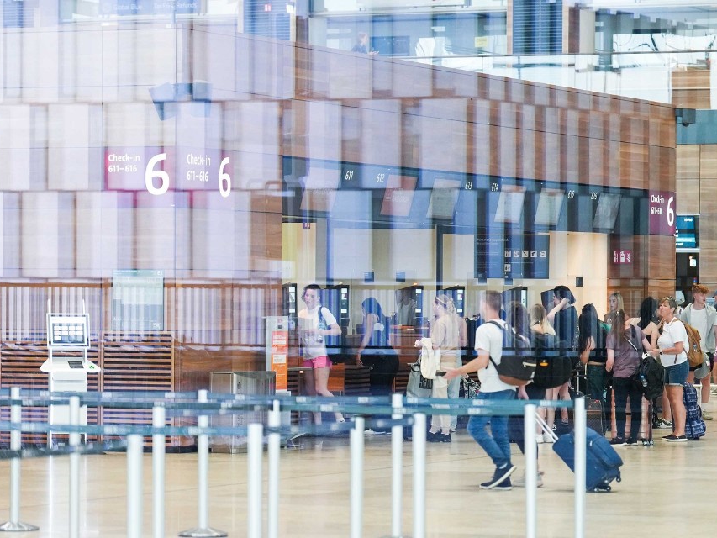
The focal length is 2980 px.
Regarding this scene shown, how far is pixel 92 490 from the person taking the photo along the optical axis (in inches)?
828

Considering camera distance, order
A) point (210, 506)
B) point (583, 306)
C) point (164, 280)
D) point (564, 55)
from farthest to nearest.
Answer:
point (564, 55) > point (583, 306) > point (164, 280) > point (210, 506)

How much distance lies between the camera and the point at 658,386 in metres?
28.5

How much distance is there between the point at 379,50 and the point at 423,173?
5.51ft

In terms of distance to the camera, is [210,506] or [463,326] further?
[463,326]

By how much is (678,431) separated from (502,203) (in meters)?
8.25

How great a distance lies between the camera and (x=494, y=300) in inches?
864

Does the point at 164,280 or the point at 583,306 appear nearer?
the point at 164,280

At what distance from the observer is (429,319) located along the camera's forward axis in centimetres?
3496

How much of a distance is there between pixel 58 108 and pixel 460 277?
26.8ft

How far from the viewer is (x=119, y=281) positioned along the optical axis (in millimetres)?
27634

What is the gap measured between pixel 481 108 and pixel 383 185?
2.83m

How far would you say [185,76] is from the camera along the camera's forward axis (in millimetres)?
27801

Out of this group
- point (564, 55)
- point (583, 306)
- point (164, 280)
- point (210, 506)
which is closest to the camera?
point (210, 506)

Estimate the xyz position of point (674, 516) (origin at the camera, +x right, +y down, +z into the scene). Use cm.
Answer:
(193, 151, 1820)

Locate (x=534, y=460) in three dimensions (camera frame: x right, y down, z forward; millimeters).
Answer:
(879, 957, 14914)

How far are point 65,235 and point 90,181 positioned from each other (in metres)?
0.56

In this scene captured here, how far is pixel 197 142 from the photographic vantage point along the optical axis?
28136 mm

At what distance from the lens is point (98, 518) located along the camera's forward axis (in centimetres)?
1798

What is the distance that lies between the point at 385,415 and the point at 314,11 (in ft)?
16.3

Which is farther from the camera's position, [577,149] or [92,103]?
[577,149]

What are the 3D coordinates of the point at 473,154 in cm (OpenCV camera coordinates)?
(139, -138, 3592)

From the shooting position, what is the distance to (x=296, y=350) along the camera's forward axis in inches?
1183
